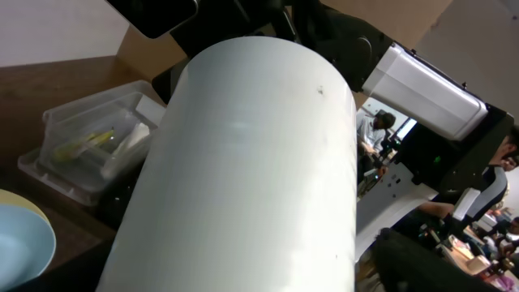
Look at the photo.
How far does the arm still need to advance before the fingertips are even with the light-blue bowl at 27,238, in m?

0.172 metres

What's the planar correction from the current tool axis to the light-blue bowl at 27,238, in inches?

11.5 inches to the left, then 6.9 inches down

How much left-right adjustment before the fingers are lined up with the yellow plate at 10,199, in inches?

12.9 inches to the left

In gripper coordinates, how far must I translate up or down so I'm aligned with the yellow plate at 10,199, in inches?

5.5 inches down

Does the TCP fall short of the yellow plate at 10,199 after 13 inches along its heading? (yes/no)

no

